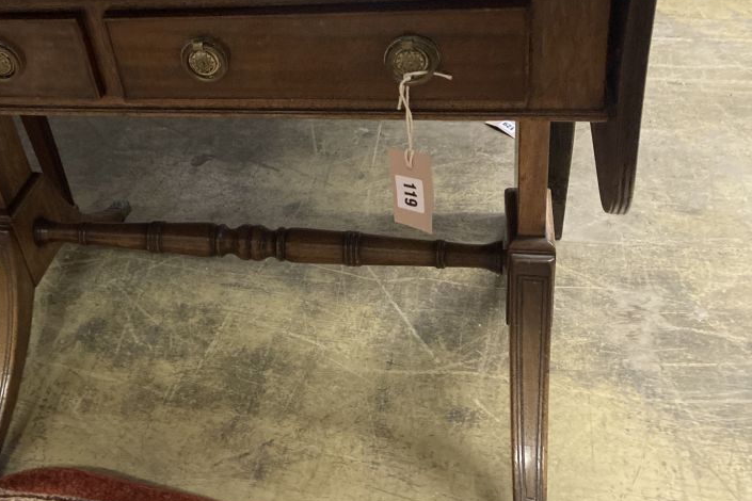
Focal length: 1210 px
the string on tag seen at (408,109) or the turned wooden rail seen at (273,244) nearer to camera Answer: The string on tag.
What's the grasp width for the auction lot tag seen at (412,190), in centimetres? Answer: 3.9 centimetres.
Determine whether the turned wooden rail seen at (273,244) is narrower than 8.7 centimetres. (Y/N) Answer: Y.
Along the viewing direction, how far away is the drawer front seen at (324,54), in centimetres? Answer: 104.2 centimetres.
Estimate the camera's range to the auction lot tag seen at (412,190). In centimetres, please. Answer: 119.0 centimetres.
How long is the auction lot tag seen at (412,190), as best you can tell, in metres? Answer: 0.081 metres.
